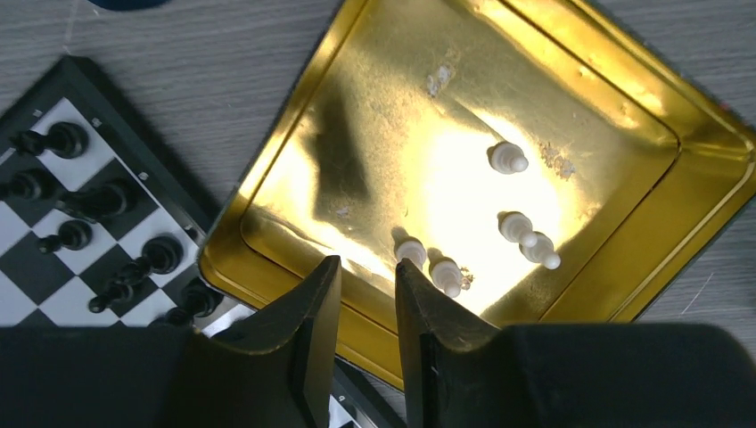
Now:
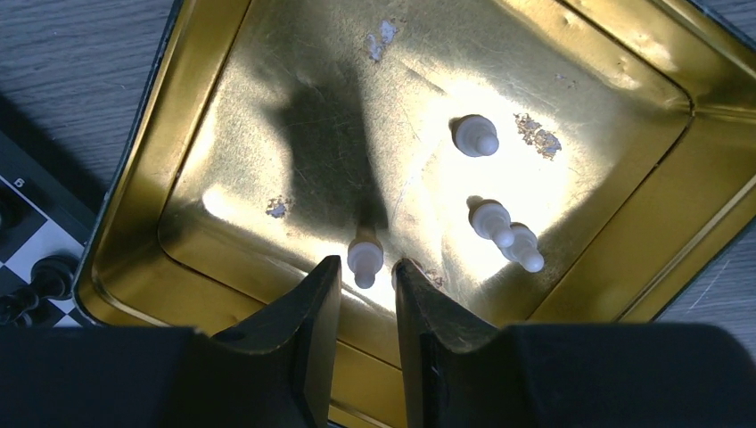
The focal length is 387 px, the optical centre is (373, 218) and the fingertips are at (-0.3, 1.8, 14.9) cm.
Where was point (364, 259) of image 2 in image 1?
[412, 254]
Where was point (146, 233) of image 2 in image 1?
[233, 226]
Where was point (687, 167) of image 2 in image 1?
[676, 191]
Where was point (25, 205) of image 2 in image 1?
[143, 194]
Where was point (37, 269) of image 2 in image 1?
[149, 246]
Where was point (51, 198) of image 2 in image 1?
[166, 191]
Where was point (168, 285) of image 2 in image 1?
[249, 266]
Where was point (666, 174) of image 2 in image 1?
[659, 196]
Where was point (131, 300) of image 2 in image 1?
[228, 273]
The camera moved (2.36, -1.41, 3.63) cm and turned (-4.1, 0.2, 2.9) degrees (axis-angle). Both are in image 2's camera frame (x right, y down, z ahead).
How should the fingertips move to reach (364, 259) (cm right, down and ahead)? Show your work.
Same point in image 1: (412, 254)
Lens distortion: small
Corrected for the turn = (412, 254) rotated by (4.1, -0.2, -2.9) degrees = (412, 224)
Shift in x = 412 − 364 = 48 px
Pixels from centre = 412 − 373 = 39 px
Depth = (focal length × move right − pixels from centre × move ahead) / shift = (387 × 2.36 − 39 × 3.63) / 48 = (913.32 − 141.57) / 48 = 771.75 / 48 = 16.1 cm
Right of the camera = (x − centre x) × depth / focal length = (364 − 373) × 16.1 / 387 = -0.4 cm
Down from the camera = (y − centre y) × depth / focal length = (259 − 218) × 16.1 / 387 = 1.7 cm
Offset = (right, down, depth) − fingertips = (-0.4, 1.7, 16.1) − (-0.3, 1.8, 14.9) = (-0.1, -0.1, 1.2) cm
Is that point where the fingertips would close? maybe
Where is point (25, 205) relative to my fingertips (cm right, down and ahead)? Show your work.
Same point in image 1: (143, 194)
Lens distortion: small
Corrected for the turn = (143, 194) rotated by (4.1, -0.2, -2.9) degrees = (138, 178)
Shift in x = 138 − 25 = 113 px
Pixels from centre = 138 − 373 = -235 px
Depth = (focal length × move right − pixels from centre × move ahead) / shift = (387 × 2.36 − (-235) × 3.63) / 113 = (913.32 − (-853.05)) / 113 = 1766.37 / 113 = 15.6 cm
Right of the camera ≈ -14.2 cm
Down from the camera ≈ -0.5 cm
Offset = (right, down, depth) − fingertips = (-14.2, -0.5, 15.6) − (-0.3, 1.8, 14.9) = (-13.9, -2.3, 0.7) cm
Is that point where the fingertips would close? no
